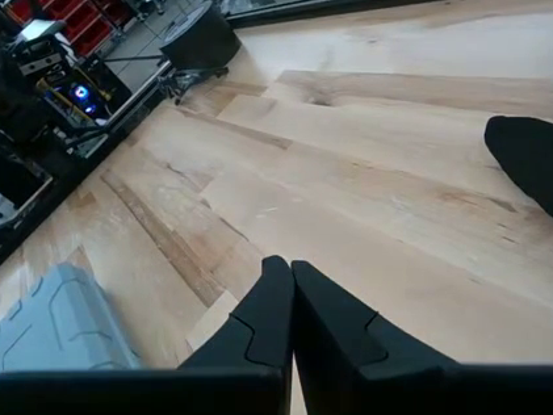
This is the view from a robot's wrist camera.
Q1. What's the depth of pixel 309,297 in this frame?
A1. It's roughly 0.085 meters from the lens.

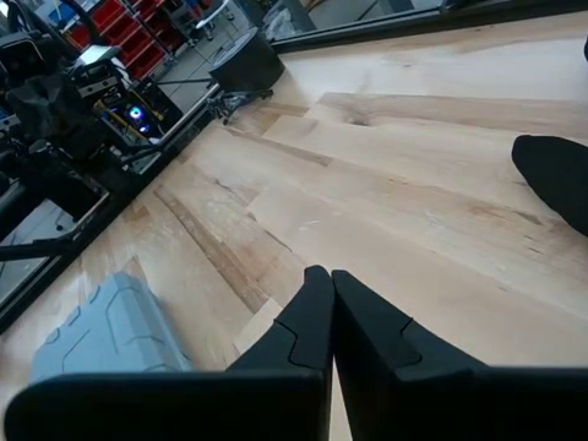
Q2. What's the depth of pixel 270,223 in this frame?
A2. It's roughly 0.373 meters from the lens.

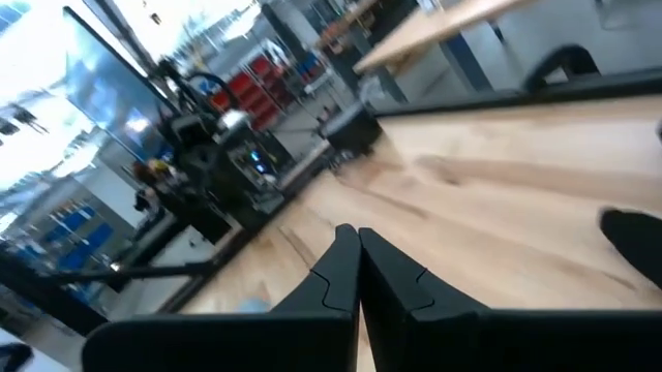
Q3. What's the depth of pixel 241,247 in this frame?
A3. It's roughly 0.747 meters from the lens.

